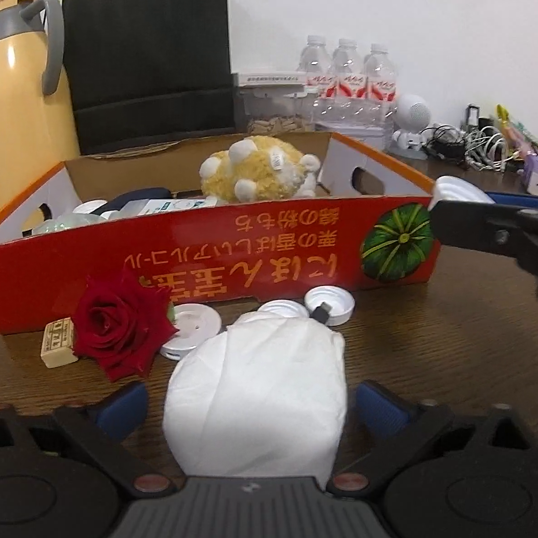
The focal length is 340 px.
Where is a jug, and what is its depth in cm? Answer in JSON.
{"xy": [20, 106], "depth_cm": 26.7}
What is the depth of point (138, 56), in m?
0.380
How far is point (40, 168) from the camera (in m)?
0.318
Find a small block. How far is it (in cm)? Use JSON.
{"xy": [58, 338], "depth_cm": 18.0}
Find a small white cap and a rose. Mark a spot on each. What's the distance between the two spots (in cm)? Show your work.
Small white cap: pixel (341, 301), depth ≈ 20.3 cm
Rose: pixel (121, 321), depth ≈ 15.9 cm
Offset across the image ≈ 11.9 cm
Depth offset = 20.3 - 15.9 = 4.4 cm
Distance = √(offset across the image² + depth offset²) = √(11.9² + 4.4²) = 12.7 cm
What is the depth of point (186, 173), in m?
0.372
